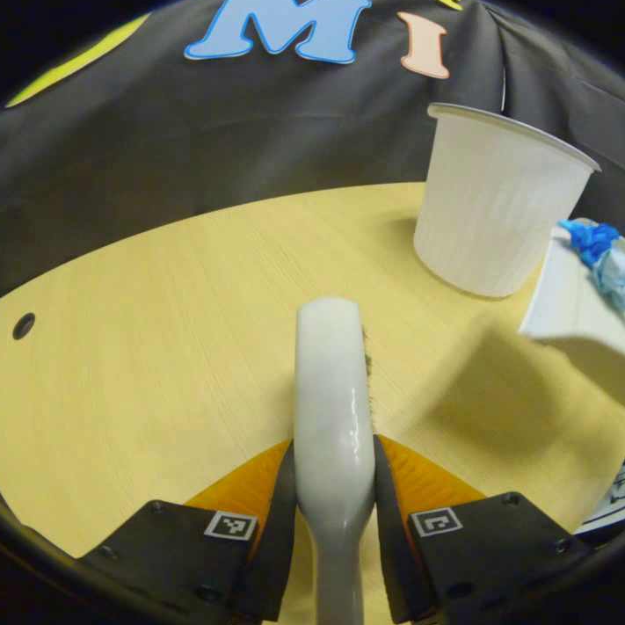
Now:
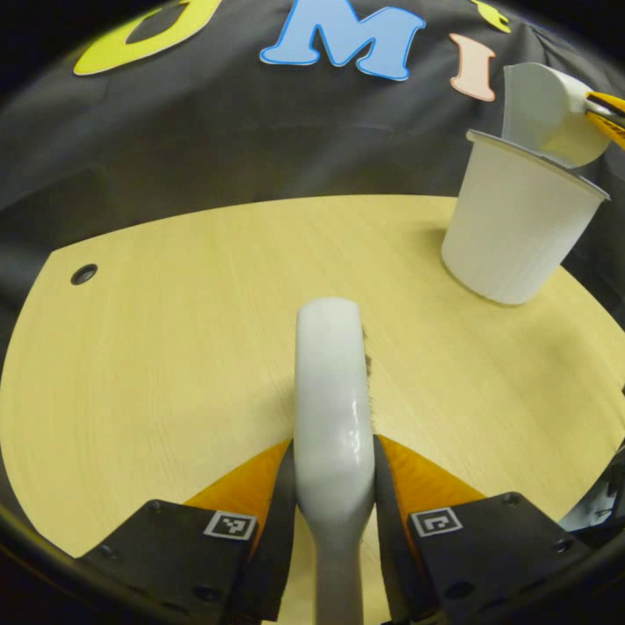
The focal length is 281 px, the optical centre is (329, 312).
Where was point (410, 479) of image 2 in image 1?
on the gripper
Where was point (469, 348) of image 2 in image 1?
[466, 360]
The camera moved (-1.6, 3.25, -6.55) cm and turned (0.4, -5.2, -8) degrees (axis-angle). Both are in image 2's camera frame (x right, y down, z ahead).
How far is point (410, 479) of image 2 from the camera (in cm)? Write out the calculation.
In image 1: it moves with the camera, so can't triangulate
Estimated depth: about 9.3 cm
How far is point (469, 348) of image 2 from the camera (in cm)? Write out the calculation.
In image 1: (466, 360)
Lens distortion: too large to triangulate
Estimated depth: about 34.1 cm
